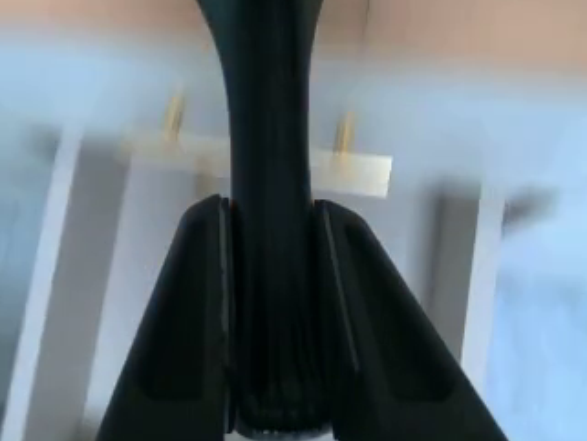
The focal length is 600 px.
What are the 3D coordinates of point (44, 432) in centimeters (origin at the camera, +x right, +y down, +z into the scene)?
(-21.5, 18.4, 49.1)

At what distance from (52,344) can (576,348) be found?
31.92 inches

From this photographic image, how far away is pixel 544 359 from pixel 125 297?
0.689m

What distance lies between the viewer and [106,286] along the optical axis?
0.597 metres

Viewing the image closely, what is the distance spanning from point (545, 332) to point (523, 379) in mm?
82

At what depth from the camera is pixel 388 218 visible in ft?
2.010

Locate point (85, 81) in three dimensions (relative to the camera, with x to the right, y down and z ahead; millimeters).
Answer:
(-117, -78, 326)

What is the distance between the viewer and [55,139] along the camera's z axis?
1.572 ft

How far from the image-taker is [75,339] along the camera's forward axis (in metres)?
0.533

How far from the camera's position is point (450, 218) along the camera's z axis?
1.800 feet

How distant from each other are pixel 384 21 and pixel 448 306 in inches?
14.05

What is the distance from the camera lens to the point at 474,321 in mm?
478

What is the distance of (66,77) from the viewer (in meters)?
0.325

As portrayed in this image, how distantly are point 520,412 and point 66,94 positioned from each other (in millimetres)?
879

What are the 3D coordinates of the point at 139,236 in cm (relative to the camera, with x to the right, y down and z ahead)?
(-16.1, 1.7, 60.6)

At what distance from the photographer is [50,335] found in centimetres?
47.6

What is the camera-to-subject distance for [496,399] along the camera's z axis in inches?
38.59
